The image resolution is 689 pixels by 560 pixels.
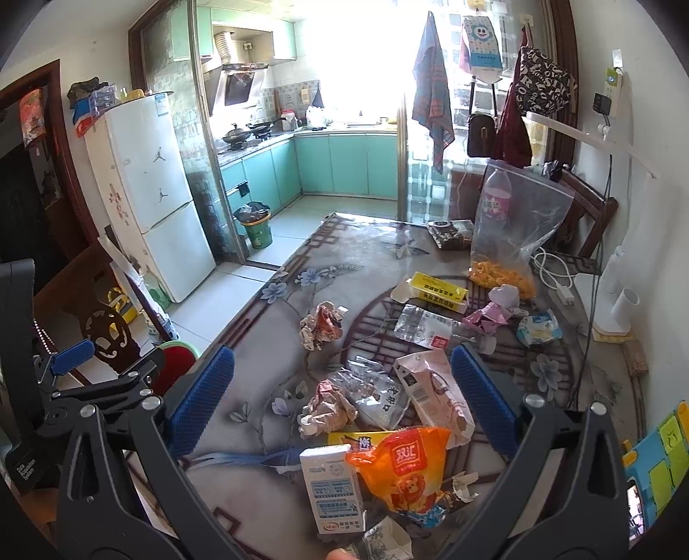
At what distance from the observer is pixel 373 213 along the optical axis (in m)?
2.542

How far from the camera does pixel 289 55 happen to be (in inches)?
94.86

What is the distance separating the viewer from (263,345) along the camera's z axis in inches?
18.05

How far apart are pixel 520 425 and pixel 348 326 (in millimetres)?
428

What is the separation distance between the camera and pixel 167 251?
1544 mm

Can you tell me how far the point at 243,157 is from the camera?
6.837 feet

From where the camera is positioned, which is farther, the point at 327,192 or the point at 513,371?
the point at 327,192

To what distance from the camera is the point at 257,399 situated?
0.370 metres

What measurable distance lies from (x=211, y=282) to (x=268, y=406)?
1767 mm

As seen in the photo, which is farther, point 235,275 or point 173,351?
point 235,275

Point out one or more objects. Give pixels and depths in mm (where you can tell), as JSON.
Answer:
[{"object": "white carton", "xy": [332, 489], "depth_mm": 209}, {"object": "clear foil packet", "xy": [379, 394]}, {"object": "flattened plastic bottle", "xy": [431, 330], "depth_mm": 388}, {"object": "large clear zip bag", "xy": [515, 224]}, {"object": "orange snack bag", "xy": [405, 470], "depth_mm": 204}, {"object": "yellow box", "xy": [437, 293], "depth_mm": 464}]

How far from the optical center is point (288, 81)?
9.028 ft

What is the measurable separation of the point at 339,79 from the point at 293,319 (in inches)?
122.56

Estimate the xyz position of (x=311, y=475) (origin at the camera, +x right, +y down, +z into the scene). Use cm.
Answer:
(-3.3, 21.8, 21.8)

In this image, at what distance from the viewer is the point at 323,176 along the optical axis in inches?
114.27

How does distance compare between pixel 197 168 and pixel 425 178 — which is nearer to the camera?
pixel 425 178

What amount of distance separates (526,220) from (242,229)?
2.069m

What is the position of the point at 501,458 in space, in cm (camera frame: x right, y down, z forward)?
(22.0, 26.2, 24.8)
